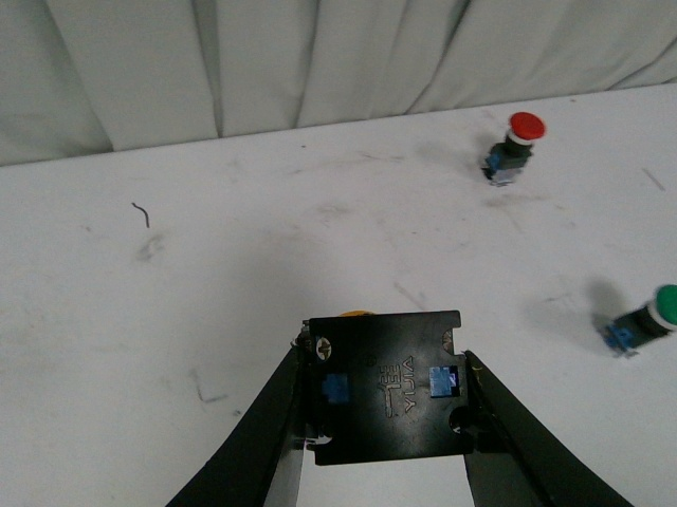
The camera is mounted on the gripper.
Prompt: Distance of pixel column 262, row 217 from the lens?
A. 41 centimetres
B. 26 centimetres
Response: A.

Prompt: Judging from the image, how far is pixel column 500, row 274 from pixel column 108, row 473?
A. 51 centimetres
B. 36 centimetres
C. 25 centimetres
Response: B.

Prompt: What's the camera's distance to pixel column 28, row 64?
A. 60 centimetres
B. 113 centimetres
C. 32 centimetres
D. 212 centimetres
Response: C.

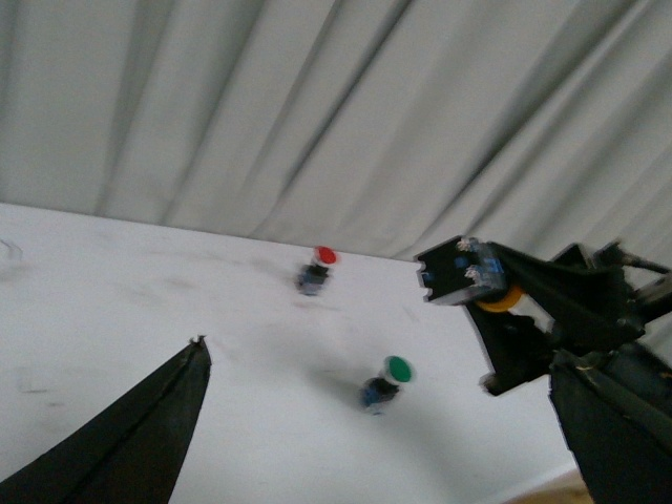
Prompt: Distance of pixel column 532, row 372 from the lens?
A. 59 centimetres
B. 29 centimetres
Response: B.

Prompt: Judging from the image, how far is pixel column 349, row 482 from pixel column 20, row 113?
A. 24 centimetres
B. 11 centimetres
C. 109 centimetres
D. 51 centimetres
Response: D.

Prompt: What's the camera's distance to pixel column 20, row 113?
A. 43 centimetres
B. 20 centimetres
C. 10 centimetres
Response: A.

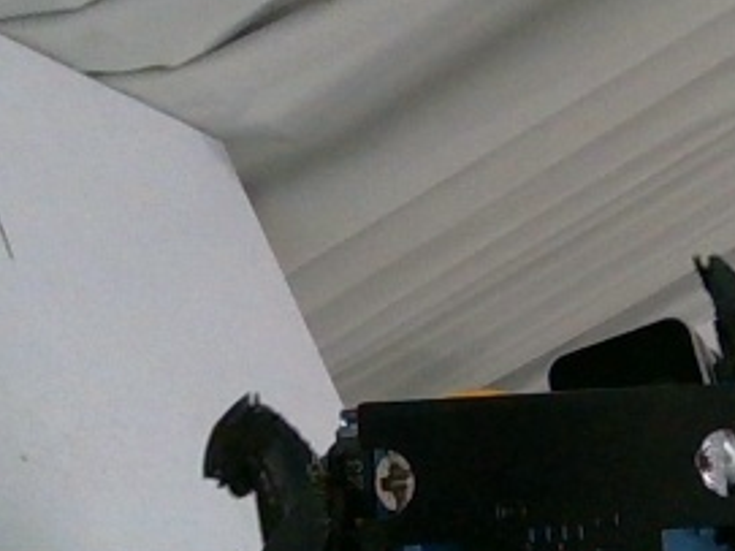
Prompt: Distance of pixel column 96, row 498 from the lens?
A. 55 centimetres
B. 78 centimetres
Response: A.

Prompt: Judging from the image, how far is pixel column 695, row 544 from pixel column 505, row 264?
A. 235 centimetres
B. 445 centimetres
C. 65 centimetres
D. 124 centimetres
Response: D.

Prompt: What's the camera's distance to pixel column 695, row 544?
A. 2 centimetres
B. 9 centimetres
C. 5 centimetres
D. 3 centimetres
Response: B.

